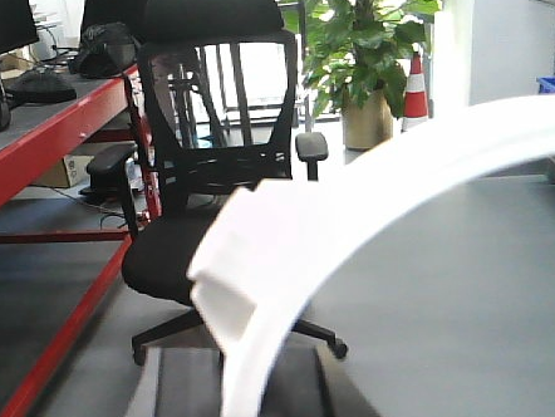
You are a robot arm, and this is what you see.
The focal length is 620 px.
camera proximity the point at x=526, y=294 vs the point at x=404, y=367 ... the point at x=404, y=367
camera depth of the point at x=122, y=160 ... 1.66 m
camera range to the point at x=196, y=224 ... 1.80 m
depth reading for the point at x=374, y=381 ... 1.72 m
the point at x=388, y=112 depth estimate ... 3.32 m
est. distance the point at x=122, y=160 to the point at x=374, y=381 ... 0.91 m
